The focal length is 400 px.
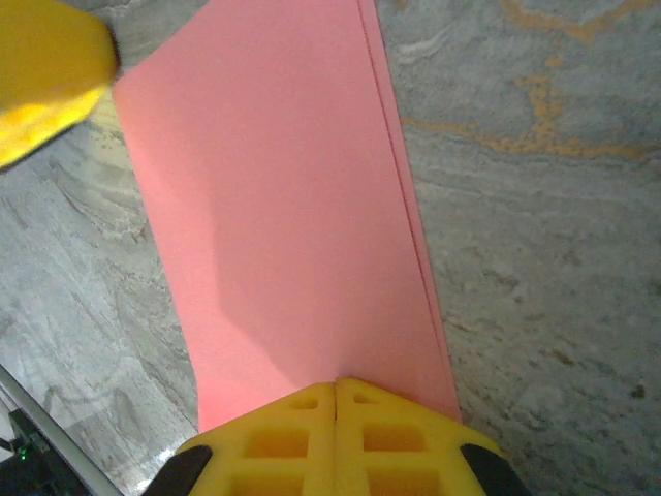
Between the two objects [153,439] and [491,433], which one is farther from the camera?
[153,439]

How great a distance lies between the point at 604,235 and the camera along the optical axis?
0.053 meters

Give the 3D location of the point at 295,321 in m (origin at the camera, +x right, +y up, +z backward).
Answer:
(-0.009, -0.018, -0.098)

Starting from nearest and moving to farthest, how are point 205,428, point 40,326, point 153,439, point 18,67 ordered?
1. point 18,67
2. point 205,428
3. point 153,439
4. point 40,326

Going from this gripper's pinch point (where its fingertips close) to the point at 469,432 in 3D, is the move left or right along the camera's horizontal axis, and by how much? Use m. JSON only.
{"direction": "right", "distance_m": 0.022}

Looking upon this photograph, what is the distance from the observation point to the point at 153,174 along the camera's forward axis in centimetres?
12.6

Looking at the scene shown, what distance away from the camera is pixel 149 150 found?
0.406ft

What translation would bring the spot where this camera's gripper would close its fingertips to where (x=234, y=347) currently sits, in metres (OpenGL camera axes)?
(-0.030, 0.006, -0.026)

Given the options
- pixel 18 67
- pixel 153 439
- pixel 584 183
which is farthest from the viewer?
pixel 153 439

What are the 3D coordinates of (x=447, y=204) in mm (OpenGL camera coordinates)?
(19, 7, -66)

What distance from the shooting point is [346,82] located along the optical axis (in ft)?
0.237

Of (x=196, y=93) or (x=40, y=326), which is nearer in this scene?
(x=196, y=93)

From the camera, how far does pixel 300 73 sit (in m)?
0.079

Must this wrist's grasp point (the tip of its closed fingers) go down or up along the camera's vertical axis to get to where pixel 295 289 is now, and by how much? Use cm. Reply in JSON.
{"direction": "up", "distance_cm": 2.6}

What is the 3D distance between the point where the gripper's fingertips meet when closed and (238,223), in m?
0.050

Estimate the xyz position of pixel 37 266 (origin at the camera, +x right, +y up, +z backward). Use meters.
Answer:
(-0.178, -0.011, -0.242)

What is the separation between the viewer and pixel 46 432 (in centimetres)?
36.1

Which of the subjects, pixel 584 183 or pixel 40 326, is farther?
pixel 40 326

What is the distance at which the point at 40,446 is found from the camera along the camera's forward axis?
371 mm

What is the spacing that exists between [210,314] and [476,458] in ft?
0.289

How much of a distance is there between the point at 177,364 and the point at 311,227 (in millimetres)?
94

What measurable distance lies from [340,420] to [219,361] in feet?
0.218

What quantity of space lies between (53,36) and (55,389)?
28.1 cm

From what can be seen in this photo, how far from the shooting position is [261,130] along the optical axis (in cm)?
8.9

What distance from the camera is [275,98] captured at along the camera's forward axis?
0.277 ft

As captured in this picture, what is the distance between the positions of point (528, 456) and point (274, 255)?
0.065m

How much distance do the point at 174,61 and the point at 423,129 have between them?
0.243 feet
